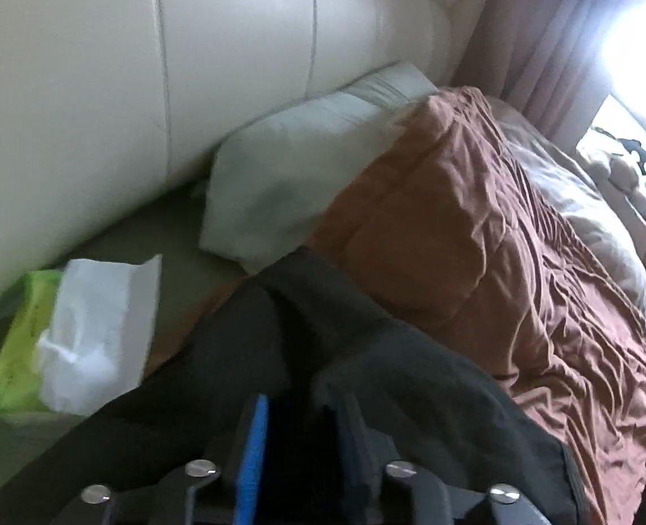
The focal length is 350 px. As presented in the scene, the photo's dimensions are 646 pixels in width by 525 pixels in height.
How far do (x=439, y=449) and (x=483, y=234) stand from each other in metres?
0.23

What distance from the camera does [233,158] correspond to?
1.055 ft

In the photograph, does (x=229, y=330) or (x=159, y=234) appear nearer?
(x=229, y=330)

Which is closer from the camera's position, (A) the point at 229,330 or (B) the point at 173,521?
(B) the point at 173,521

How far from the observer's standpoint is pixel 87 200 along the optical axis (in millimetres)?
224

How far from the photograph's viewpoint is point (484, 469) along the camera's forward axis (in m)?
0.11

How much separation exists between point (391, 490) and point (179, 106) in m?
0.29

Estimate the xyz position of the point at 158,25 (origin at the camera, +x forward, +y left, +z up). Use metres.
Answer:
(0.189, 0.112, 0.179)

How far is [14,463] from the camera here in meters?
0.14

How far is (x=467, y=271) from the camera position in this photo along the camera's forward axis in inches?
11.59

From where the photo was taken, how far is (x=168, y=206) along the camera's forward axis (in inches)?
13.84

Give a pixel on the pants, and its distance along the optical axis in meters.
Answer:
(412, 389), 0.139 meters

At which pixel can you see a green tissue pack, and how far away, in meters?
[67,338], 0.169 meters

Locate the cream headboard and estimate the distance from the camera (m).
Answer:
(79, 107), 0.172 m

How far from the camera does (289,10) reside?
0.30 meters

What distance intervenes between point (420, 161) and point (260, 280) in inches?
7.61

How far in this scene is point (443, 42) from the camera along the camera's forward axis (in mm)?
900

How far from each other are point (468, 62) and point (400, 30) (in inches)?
29.09

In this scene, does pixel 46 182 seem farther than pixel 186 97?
No

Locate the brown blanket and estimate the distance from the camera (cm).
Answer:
(536,271), 37.4 cm

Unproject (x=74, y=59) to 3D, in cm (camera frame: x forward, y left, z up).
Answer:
(14.9, 14.9, 13.6)
